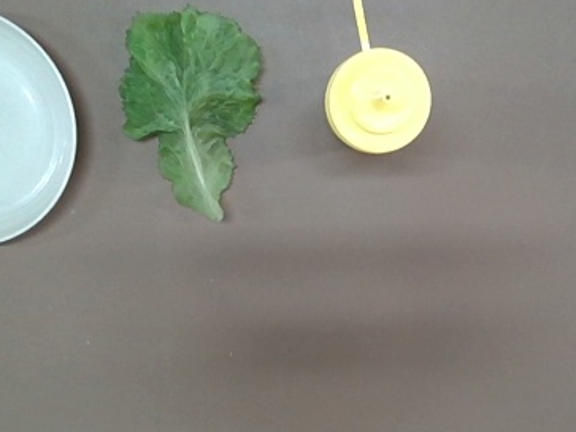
How far from the camera would you say pixel (194, 178) is in inches? -> 20.9 inches
Quick one: depth of pixel (559, 253) in inches? -> 21.0 inches
How far is pixel (467, 123) from pixel (257, 358) in inches? -> 11.0 inches
For the log: distance between pixel (508, 313) and pixel (127, 13) in inches? -> 16.6 inches
What distance separates pixel (559, 253) from pixel (194, 178) in inches? -> 12.9 inches
